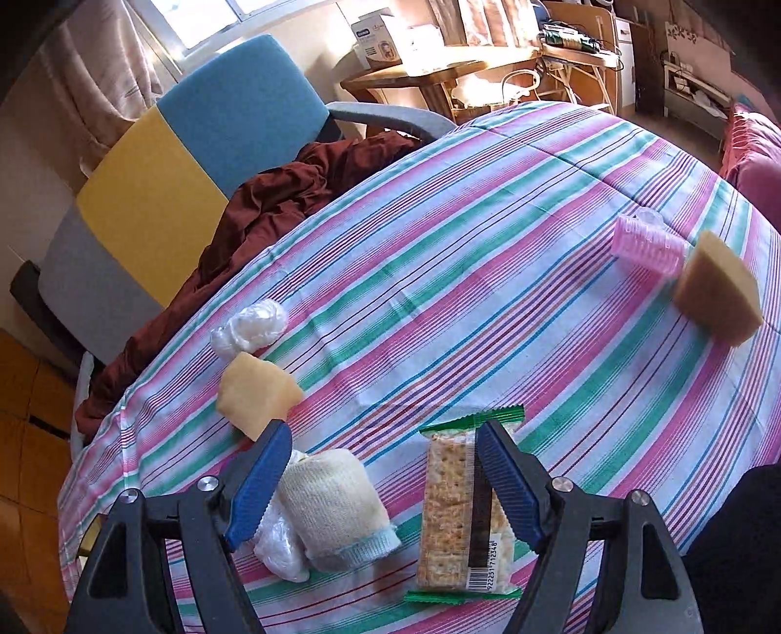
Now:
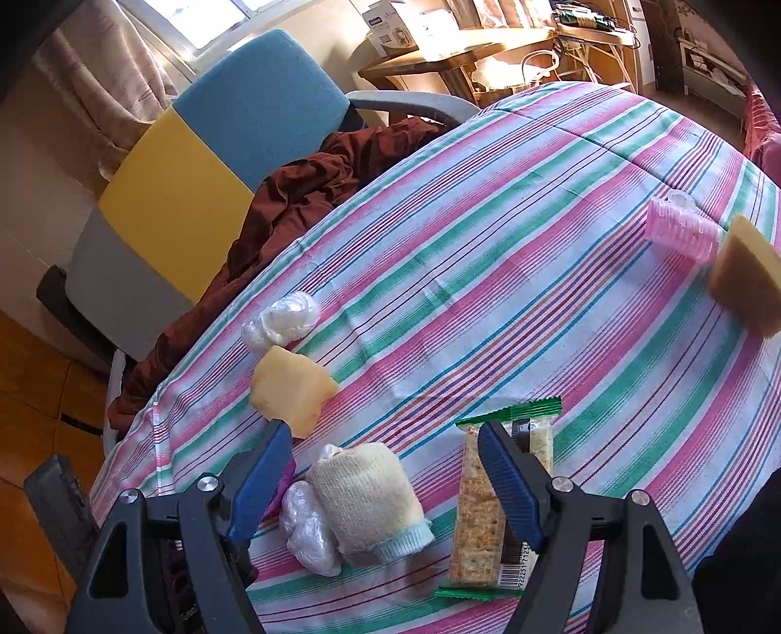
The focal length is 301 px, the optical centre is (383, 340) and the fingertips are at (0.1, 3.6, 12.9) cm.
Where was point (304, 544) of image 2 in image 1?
[271, 550]
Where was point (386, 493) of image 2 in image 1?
[352, 498]
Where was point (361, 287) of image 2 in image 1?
[329, 296]
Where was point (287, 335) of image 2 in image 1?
[255, 342]
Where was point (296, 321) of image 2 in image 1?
[264, 328]
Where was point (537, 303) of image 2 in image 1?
[502, 315]
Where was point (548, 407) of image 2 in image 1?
[511, 415]
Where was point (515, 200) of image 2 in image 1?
[484, 216]
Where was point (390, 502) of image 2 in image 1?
[356, 507]
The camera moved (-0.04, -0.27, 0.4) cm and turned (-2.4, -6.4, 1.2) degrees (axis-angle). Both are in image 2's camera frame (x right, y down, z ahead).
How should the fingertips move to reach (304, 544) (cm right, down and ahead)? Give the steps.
In image 1: (271, 550)
Lens distortion: too large to triangulate
Estimated depth: about 14.2 cm
Right of the camera: about -4.7 cm
Down from the camera: about 12.0 cm
From the fingertips = (right, down, depth) - fingertips = (-4.7, 12.0, 14.2) - (0.1, 3.6, 12.9) = (-4.8, 8.4, 1.3) cm
Between the fingers? no
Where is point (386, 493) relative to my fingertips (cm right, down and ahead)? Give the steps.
In image 1: (352, 498)
Lens distortion: too large to triangulate
Estimated depth: about 14.0 cm
Right of the camera: about 0.1 cm
Down from the camera: about 7.8 cm
From the fingertips = (right, down, depth) - fingertips = (0.1, 7.8, 14.0) - (0.1, 3.6, 12.9) = (0.0, 4.2, 1.1) cm
Between the fingers? no
